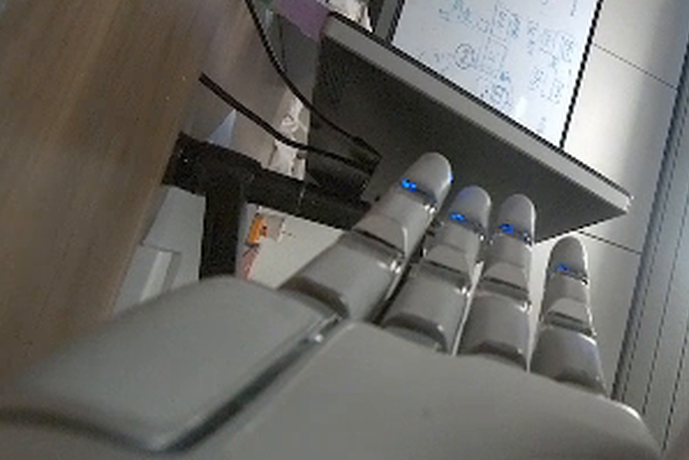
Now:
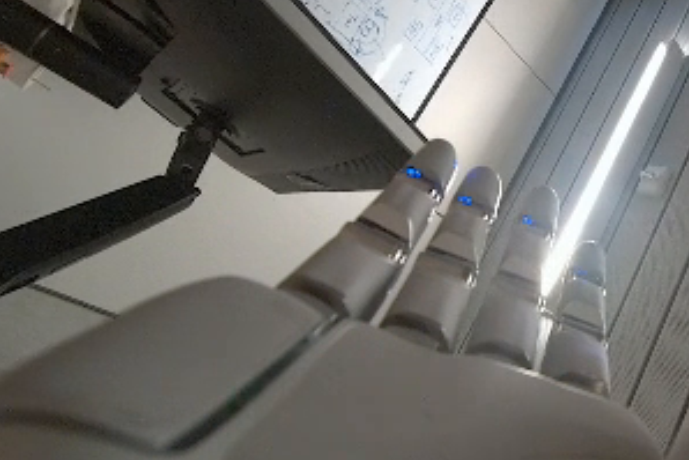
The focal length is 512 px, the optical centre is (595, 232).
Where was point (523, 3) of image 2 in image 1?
[623, 13]
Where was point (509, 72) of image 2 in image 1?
[627, 82]
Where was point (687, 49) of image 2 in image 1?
out of view
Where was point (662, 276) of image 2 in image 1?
out of view
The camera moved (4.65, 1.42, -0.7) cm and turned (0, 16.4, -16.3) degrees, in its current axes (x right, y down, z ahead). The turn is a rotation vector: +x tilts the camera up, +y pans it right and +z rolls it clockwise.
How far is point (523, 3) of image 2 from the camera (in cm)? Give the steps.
Same point in image 1: (623, 13)
Lens distortion: small, but non-square pixels can throw off triangulation
Depth: about 237.2 cm
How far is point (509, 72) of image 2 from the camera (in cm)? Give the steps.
Same point in image 1: (627, 82)
Lens distortion: small, but non-square pixels can throw off triangulation
Depth: about 239.9 cm
